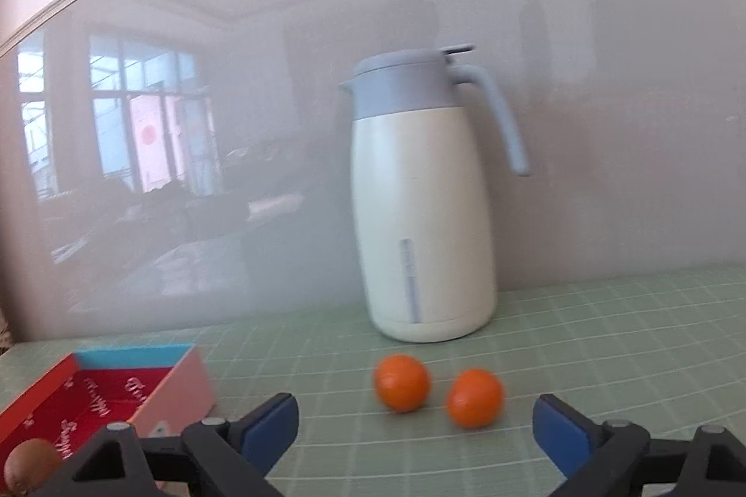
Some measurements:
Is the width of the orange at (402, 381) too great for fingers that open to 24 mm?
A. No
B. Yes
B
When the white jug at (419, 188) is moved to the box at (158, 389), does it go right or left in the photo?
A. right
B. left
B
The box at (158, 389) is where the orange at (402, 381) has to end up. Which way does it move, left or right?
A. right
B. left
B
To reach the white jug at (419, 188), which vertical direction in the picture must the orange at (402, 381) travel?
A. up
B. down
A
In the camera image, is the white jug at (419, 188) up or down from the box at (158, 389)?
A. down
B. up
B
